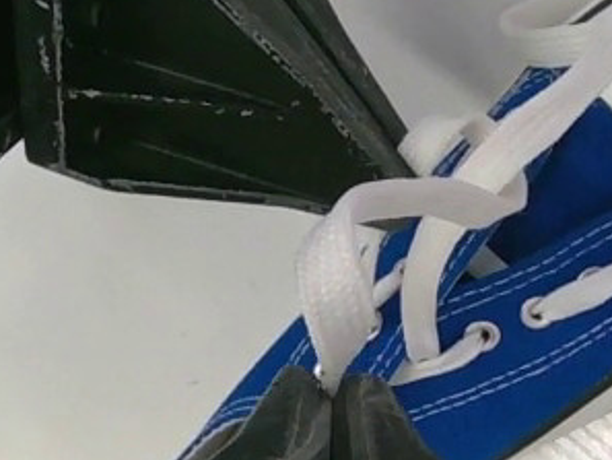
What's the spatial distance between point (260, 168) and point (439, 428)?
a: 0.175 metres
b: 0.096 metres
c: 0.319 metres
b
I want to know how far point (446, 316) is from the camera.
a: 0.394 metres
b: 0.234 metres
b
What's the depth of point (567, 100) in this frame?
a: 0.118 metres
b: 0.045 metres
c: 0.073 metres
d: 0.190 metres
d
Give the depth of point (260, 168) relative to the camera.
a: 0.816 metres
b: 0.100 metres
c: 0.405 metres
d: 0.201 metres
d
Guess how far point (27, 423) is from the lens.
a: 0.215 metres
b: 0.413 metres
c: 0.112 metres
b
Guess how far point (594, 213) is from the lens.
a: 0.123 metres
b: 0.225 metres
b
